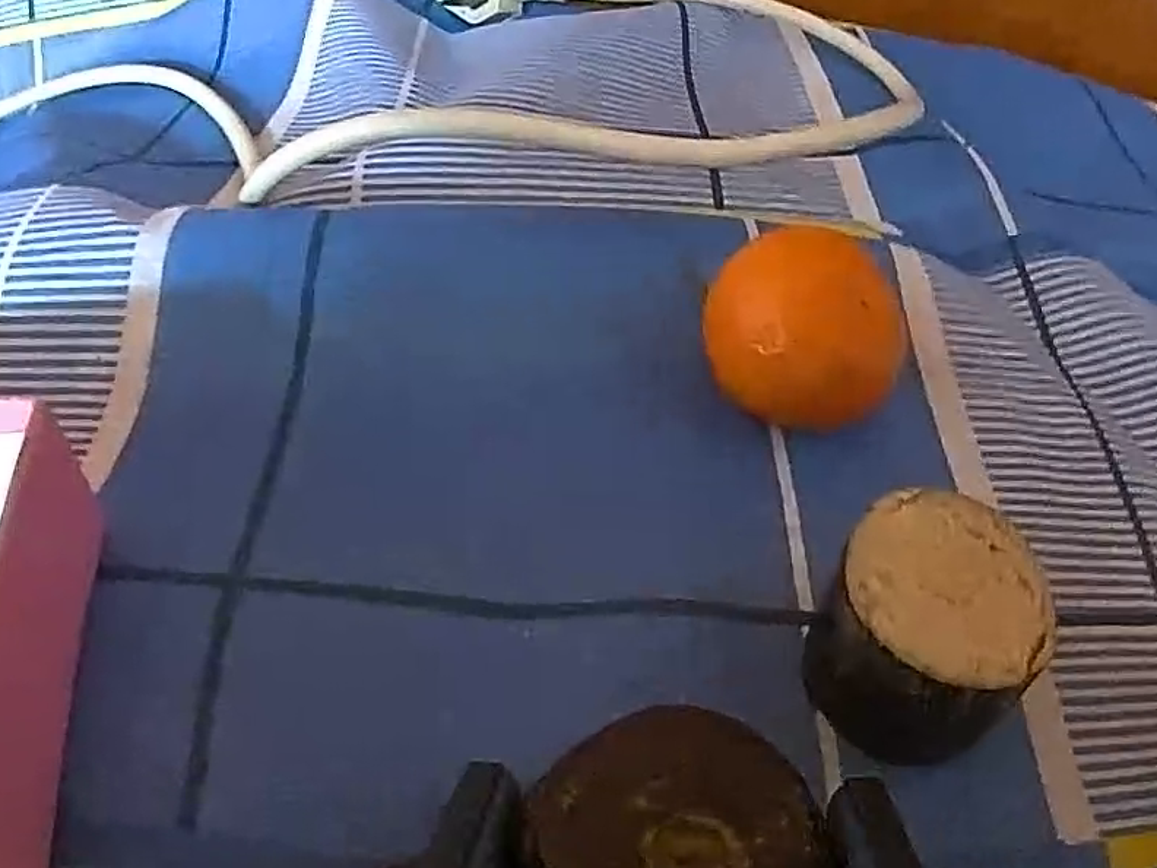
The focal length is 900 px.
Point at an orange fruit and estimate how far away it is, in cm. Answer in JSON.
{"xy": [802, 322], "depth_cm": 15.2}
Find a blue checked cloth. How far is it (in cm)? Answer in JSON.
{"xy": [428, 481], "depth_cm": 14.9}
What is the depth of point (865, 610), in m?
0.12
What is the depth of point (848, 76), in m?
0.25
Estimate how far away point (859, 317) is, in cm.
15.6
